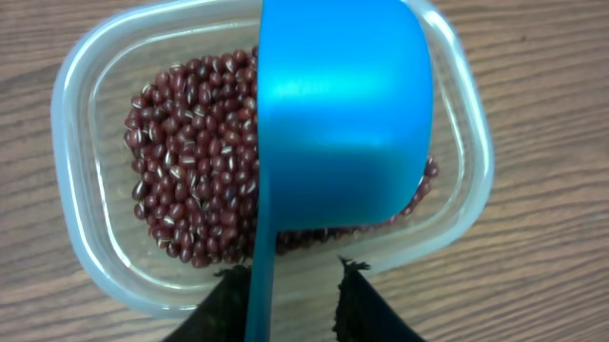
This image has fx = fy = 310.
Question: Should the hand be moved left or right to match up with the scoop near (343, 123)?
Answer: right

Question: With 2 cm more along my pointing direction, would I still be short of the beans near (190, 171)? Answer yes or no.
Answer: yes

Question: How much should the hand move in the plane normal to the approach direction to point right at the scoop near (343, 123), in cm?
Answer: right 1.1 cm; up 4.9 cm

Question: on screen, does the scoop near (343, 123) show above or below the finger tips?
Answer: above

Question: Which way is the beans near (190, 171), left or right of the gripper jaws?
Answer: left

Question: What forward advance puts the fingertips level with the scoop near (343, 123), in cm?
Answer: ~0.6 cm

